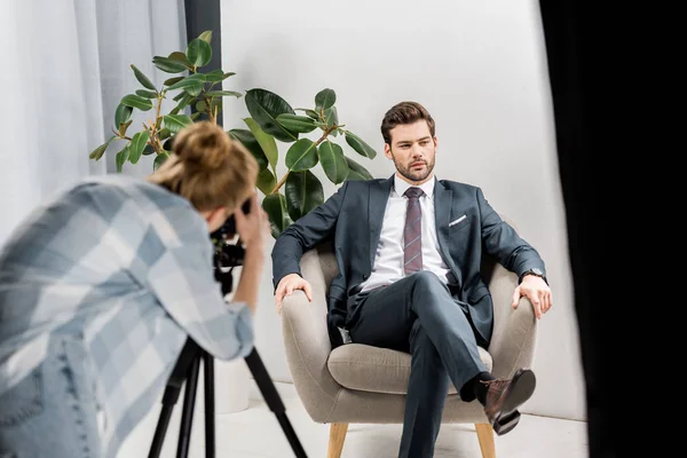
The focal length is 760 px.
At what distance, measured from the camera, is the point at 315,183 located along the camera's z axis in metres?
2.99

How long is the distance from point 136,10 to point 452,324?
6.85ft

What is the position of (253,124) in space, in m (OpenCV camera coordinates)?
(-0.36, -0.42, 3.02)

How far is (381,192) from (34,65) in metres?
1.42

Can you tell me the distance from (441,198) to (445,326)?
2.21 feet

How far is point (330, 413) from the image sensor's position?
224 cm

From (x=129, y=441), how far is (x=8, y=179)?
1.09m

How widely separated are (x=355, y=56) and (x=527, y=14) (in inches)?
29.2

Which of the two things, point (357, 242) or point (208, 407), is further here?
point (357, 242)

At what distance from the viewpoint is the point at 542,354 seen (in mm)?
3047

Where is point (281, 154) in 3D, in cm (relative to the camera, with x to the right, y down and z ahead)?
(-29, -35, 349)

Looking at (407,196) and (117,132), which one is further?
(117,132)

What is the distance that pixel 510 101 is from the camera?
300 centimetres

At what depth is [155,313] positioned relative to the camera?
1.18 m

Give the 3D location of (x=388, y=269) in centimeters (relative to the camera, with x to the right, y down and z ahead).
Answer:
(15, 14, 258)

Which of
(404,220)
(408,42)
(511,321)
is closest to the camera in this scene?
(511,321)

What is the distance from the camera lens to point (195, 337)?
1.16 metres

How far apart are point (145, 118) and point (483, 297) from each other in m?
1.78

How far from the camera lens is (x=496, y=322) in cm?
240

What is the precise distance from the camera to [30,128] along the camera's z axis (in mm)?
2859

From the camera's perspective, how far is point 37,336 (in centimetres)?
108

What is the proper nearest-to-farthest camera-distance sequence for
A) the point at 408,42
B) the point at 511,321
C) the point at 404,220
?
1. the point at 511,321
2. the point at 404,220
3. the point at 408,42

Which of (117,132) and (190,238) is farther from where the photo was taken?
(117,132)
